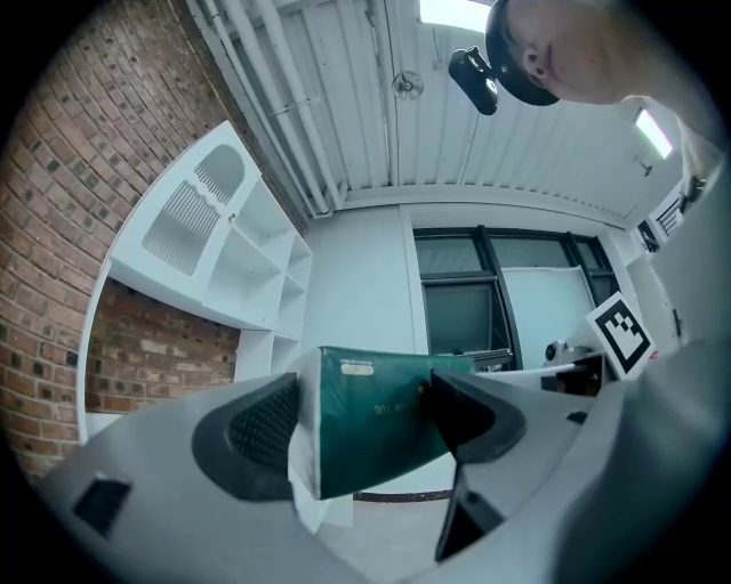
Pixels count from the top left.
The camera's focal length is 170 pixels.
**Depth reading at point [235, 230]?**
53.9 cm

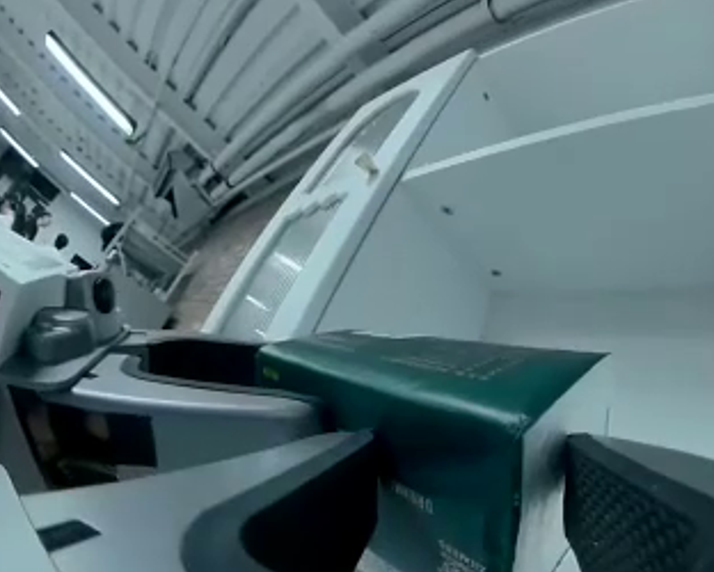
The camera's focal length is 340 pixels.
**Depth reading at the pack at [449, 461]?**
8.1 cm

